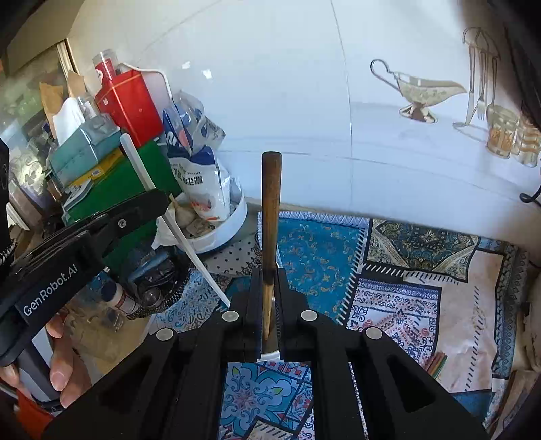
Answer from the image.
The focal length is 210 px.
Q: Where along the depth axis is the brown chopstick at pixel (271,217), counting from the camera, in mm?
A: 89mm.
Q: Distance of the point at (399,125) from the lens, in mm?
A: The point at (399,125) sits about 216mm away.
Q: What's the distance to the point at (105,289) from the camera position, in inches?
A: Roughly 13.8in from the viewpoint.
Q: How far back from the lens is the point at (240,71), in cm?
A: Somewhere near 26.4cm.
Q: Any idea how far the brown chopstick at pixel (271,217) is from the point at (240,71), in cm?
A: That's roughly 29.7cm.
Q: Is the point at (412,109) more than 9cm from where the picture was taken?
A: yes
